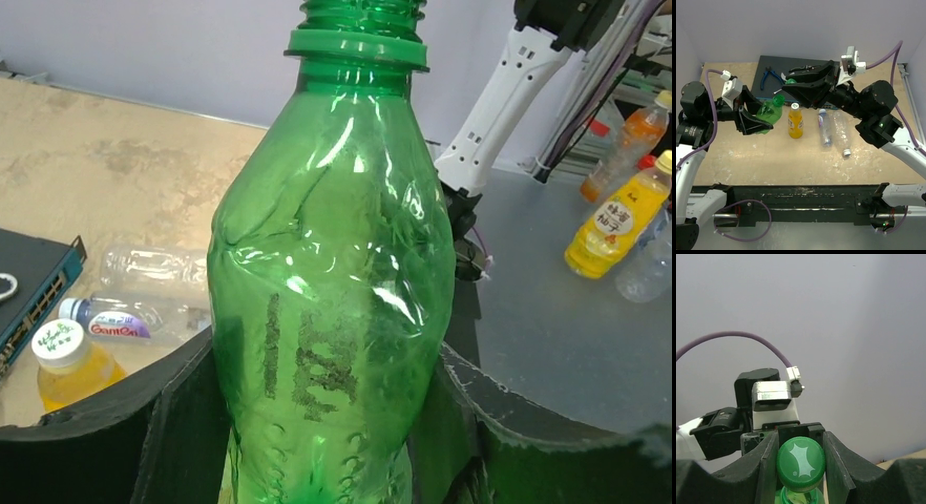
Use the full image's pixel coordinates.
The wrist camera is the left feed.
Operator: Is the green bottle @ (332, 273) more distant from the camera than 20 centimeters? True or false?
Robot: false
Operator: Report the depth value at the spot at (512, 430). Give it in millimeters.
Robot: Around 63 millimeters.
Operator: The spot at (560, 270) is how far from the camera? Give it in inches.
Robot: Its depth is about 28.7 inches.
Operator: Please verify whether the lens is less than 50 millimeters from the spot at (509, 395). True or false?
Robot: false
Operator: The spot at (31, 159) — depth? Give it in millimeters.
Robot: That's 682 millimeters.
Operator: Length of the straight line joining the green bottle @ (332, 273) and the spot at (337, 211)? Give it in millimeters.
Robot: About 12 millimeters.
